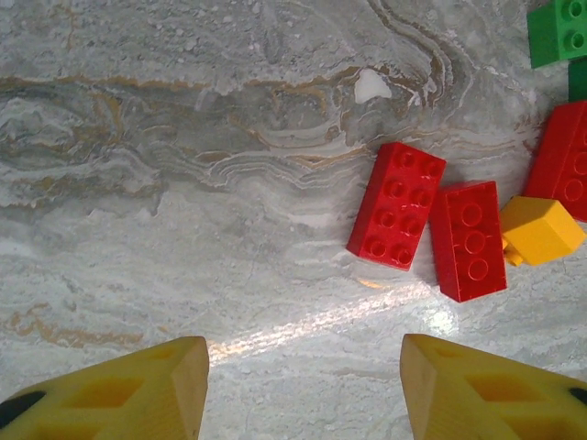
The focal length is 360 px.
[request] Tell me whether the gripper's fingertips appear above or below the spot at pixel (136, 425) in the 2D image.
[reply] above
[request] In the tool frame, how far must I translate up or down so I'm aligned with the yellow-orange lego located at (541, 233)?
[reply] down by 2.1 cm
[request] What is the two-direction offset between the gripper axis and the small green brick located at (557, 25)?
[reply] right by 13.8 cm; up by 8.4 cm
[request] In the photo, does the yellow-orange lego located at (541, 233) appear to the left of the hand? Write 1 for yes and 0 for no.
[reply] 0
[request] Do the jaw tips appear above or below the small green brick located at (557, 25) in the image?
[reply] below
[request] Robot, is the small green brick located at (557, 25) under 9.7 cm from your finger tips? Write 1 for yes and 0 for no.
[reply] 0
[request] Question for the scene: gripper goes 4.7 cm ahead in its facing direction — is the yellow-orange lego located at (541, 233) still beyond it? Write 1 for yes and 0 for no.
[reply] 1
